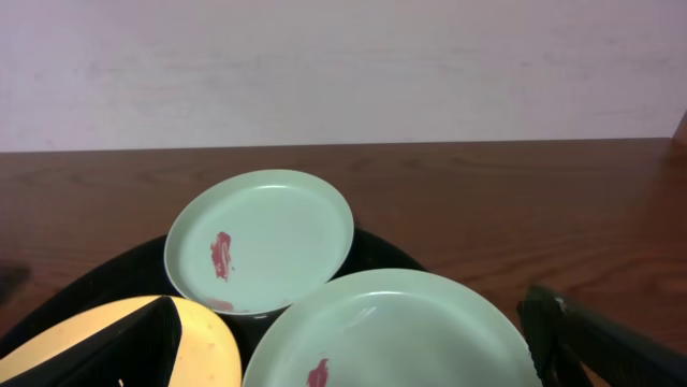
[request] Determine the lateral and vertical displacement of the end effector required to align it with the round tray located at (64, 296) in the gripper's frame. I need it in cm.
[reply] To line the gripper up with the round tray located at (64, 296) in its own frame, it should move 24.6 cm to the left and 14.0 cm down.
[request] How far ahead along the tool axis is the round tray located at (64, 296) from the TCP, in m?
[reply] Projected onto the approach axis, the distance from the fingertips to the round tray located at (64, 296) comes to 0.166 m.
